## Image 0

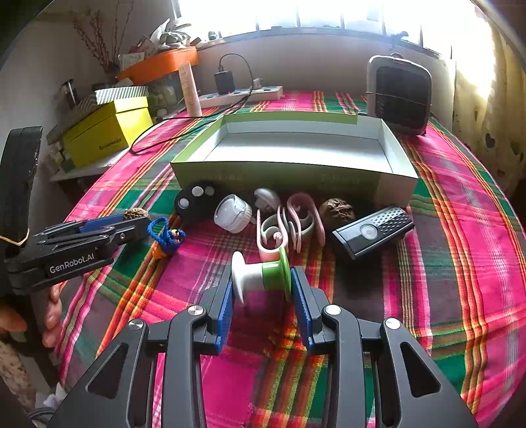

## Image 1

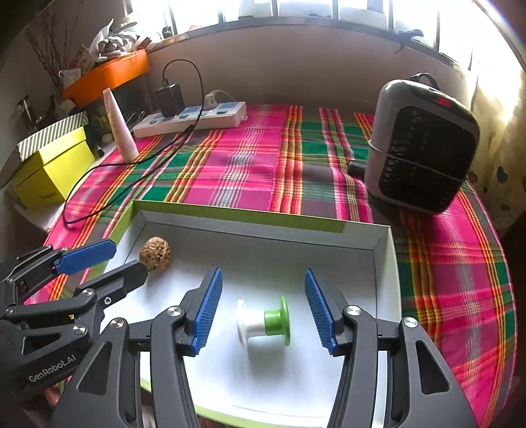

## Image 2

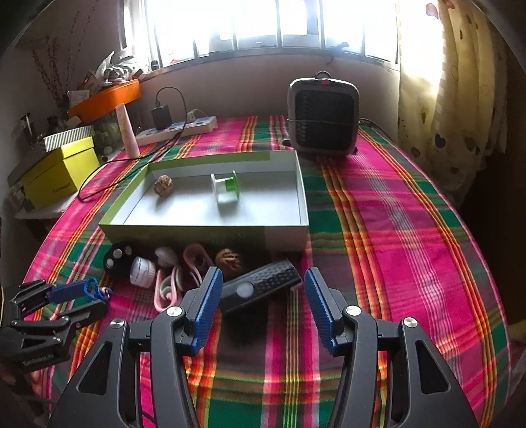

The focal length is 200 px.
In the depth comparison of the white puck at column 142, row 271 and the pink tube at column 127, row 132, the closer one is the white puck.
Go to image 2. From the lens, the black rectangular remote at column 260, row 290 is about one hundred forty-three millimetres away.
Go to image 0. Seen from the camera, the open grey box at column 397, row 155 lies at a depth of one hundred seventy-four millimetres.
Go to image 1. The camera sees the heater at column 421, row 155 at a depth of one hundred thirty-two millimetres.
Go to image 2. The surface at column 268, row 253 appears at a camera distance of one hundred ninety-two millimetres.
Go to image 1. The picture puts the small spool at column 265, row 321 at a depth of one hundred eleven millimetres.
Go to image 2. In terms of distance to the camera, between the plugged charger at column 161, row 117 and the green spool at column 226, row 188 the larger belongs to the plugged charger.
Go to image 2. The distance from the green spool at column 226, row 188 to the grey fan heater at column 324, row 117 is one hundred eighty-eight millimetres.
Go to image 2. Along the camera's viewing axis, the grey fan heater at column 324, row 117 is two hundred seventy-five millimetres out.
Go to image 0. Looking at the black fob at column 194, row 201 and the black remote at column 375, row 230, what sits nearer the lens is the black remote.
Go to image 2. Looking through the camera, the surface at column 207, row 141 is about four hundred eighteen millimetres away.
